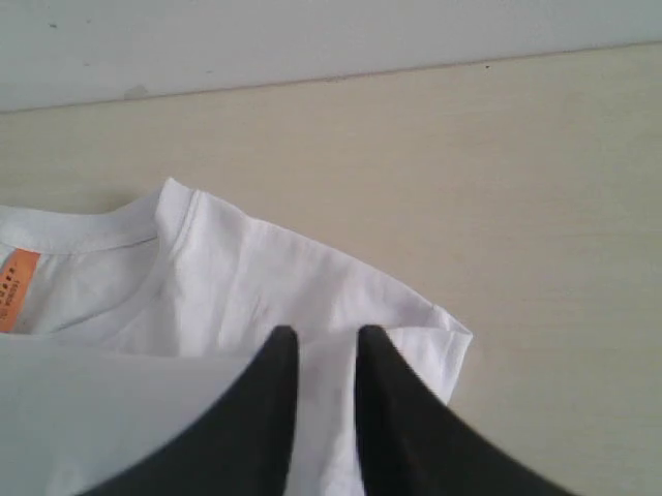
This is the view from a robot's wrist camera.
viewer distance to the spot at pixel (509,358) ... 222mm
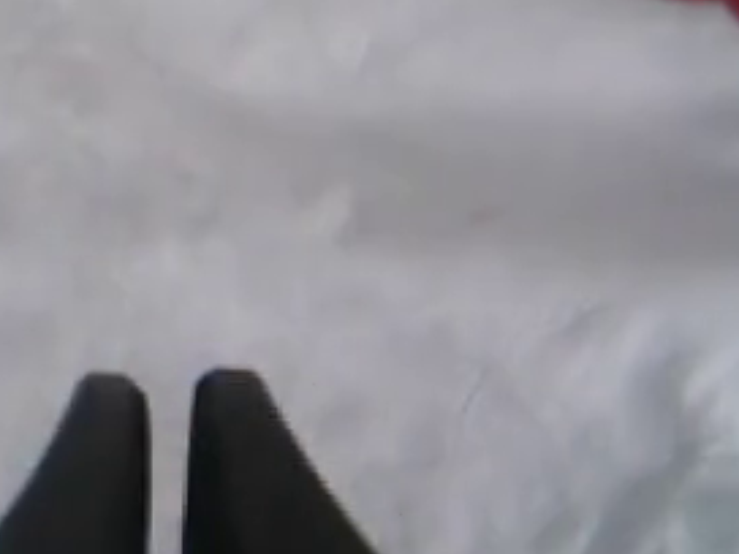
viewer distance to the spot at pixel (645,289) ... 282mm
